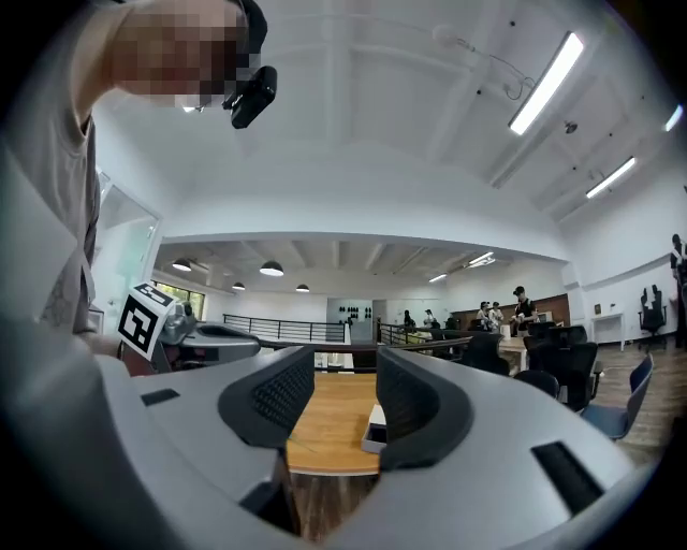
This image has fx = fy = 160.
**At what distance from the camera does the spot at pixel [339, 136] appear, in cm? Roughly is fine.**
The distance between the lens and the spot at pixel [339, 136] is 197 centimetres.

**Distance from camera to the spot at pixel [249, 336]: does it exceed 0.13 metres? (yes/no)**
yes

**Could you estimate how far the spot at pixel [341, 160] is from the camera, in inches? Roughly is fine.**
The distance between the lens and the spot at pixel [341, 160] is 78 inches.

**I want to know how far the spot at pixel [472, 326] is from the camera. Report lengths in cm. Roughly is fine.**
From the lens, the spot at pixel [472, 326] is about 309 centimetres away.

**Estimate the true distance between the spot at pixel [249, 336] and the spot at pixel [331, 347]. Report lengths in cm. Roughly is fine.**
A string stretched from the spot at pixel [249, 336] to the spot at pixel [331, 347] would measure 141 centimetres.

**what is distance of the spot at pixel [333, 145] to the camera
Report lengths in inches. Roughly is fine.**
From the viewpoint of this photo, the spot at pixel [333, 145] is 80 inches away.

